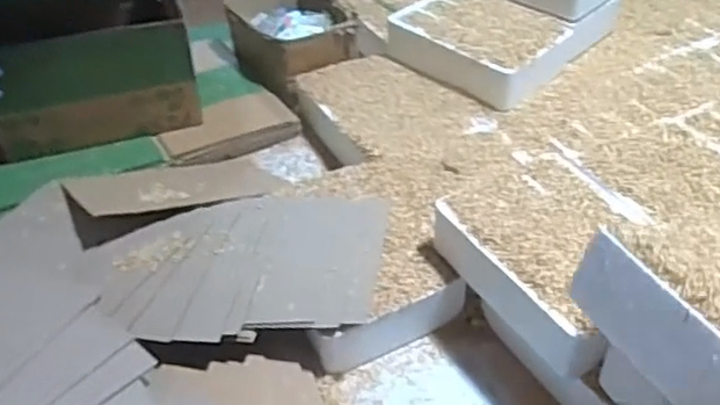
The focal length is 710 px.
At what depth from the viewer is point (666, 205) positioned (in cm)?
77.9

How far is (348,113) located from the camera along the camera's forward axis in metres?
1.050

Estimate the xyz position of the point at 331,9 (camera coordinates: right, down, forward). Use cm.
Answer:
(-4.4, -32.4, 122.9)

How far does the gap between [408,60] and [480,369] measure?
21.90 inches

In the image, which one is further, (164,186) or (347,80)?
(347,80)

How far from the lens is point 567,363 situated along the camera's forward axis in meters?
0.663

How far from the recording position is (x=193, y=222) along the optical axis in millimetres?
864

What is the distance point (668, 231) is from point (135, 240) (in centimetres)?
58.2

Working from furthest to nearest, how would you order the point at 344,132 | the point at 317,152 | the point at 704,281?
the point at 317,152 → the point at 344,132 → the point at 704,281

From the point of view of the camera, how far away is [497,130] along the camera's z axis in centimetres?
101.8

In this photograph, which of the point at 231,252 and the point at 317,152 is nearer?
the point at 231,252

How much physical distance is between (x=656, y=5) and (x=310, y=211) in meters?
0.902

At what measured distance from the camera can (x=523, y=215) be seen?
768 mm

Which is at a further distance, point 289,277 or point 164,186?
point 164,186

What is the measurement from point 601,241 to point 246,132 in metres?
0.655

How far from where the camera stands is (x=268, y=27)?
1.211 meters

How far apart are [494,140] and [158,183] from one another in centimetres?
44.4

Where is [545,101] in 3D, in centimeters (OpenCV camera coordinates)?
(28.7, -15.7, 107.3)

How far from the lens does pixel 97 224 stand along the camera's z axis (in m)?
0.869

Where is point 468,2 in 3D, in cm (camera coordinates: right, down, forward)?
(18.3, -33.2, 117.7)

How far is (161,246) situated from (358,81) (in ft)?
1.399

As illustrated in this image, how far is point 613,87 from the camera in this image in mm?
1112

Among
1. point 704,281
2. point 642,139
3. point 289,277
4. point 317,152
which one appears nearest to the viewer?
point 704,281
